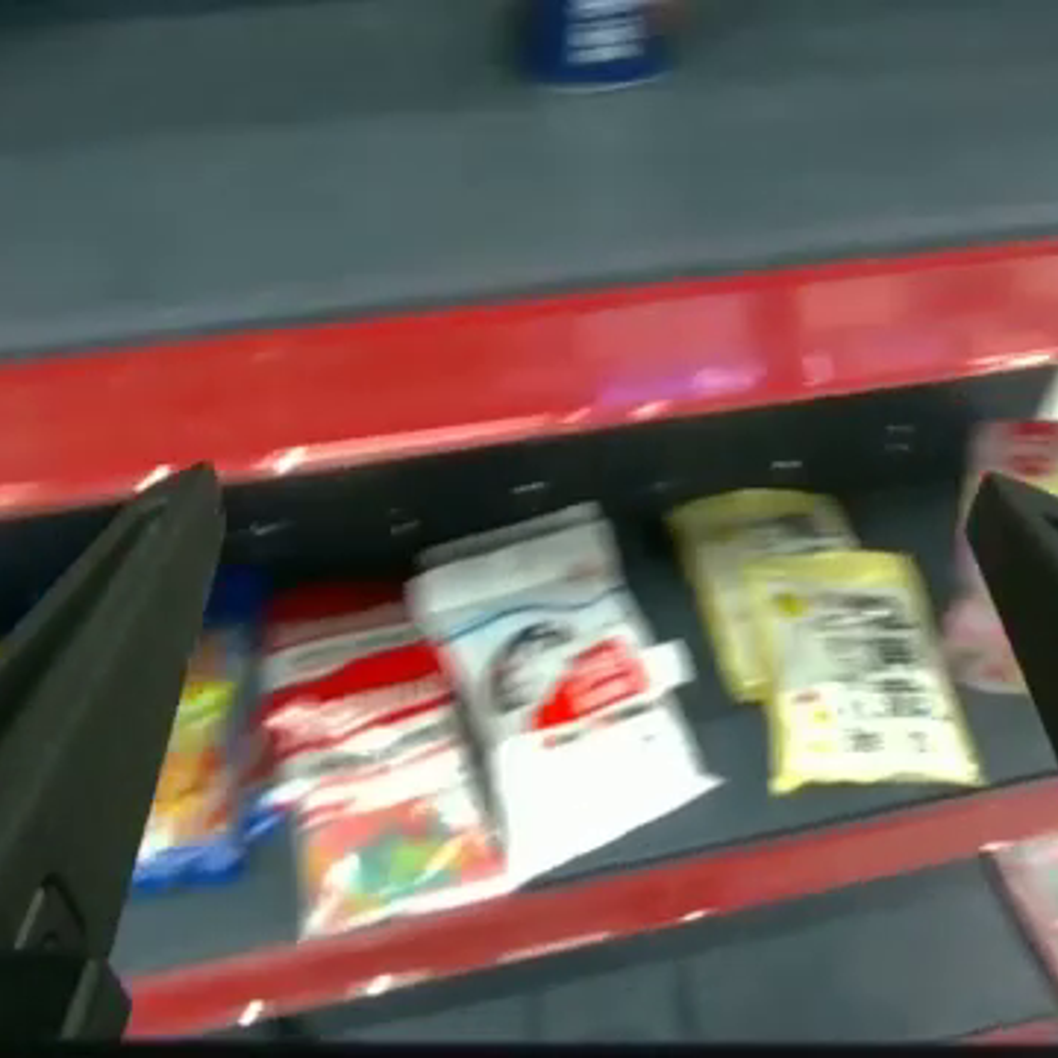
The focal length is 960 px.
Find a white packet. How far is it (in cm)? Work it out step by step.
Location: (521, 603)
Opposite edges: (509, 526), (624, 832)
Size in pixels = sqrt((624 - 509)^2 + (832 - 526)^2) = 327 px
Actual size ≈ 23.5 cm
Depth = focal length * actual size / size in pixels = 960 * 23.5 / 327 = 69.0 cm
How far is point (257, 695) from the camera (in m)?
0.656
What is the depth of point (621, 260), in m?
0.289
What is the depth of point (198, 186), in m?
0.341
